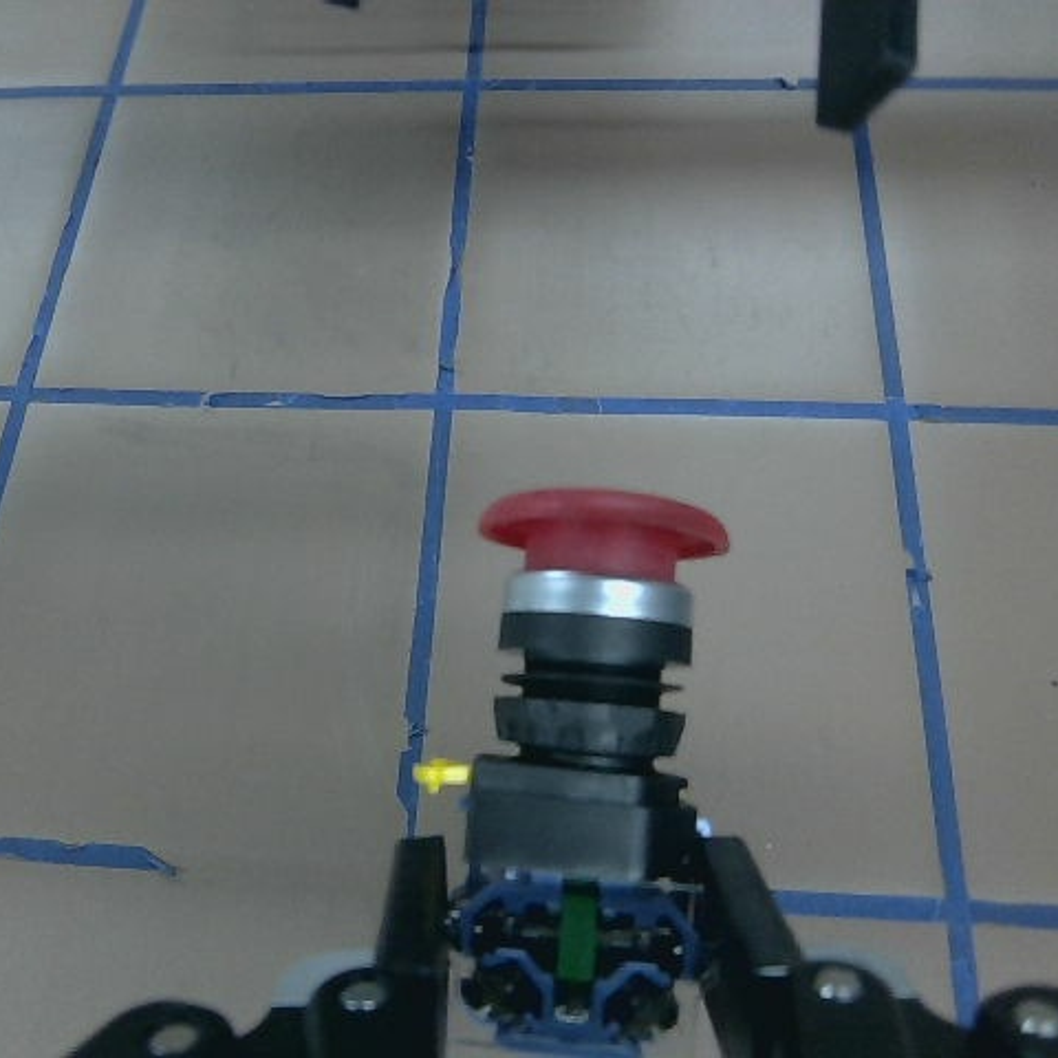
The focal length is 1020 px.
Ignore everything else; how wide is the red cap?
Probably around 1.2cm.
